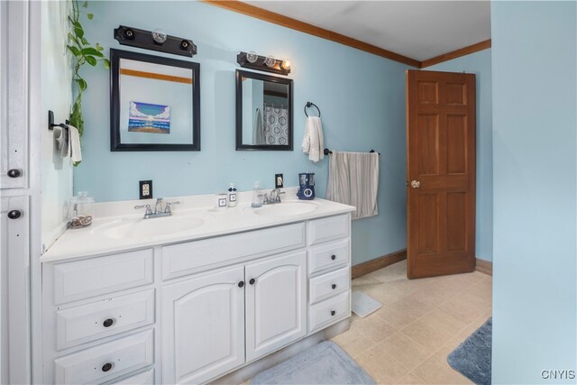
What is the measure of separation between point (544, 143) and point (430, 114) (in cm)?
197

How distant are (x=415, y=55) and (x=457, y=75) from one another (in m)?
0.56

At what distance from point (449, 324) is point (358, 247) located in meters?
0.97

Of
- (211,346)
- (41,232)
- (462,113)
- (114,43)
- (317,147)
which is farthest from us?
(462,113)

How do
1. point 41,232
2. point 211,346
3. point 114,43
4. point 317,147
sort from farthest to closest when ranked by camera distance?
point 317,147, point 114,43, point 211,346, point 41,232

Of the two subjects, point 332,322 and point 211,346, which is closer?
point 211,346

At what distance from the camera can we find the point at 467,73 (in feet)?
8.86

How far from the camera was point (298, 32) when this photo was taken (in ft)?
7.02

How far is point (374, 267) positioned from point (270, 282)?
1.73 meters

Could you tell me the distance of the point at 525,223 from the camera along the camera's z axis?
2.72 ft

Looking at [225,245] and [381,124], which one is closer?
[225,245]

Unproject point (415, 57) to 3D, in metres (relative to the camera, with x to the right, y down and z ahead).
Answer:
(1.46, -1.56, 2.94)

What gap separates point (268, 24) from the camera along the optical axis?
199cm

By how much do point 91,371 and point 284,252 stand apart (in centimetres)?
96

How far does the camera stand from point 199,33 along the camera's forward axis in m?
1.72

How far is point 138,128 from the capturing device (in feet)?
5.07

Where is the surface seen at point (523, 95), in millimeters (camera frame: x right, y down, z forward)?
(763, -316, 826)

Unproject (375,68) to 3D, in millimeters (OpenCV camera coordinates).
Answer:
(912, -1305, 2666)

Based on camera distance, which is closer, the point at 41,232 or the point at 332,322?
the point at 41,232

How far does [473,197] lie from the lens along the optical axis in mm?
2668

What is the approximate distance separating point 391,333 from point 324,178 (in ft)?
4.29

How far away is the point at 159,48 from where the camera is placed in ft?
5.18

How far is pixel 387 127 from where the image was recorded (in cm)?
282
